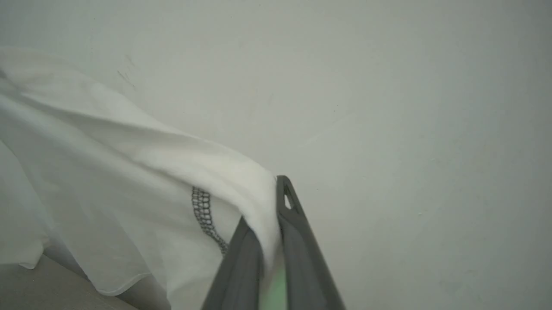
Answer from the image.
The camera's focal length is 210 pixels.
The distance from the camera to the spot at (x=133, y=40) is 0.259 m.
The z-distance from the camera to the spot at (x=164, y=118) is 0.280 m.
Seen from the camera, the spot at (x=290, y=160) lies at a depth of 0.262 m.
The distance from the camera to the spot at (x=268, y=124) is 0.254 m.
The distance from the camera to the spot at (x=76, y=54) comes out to 0.279 m.
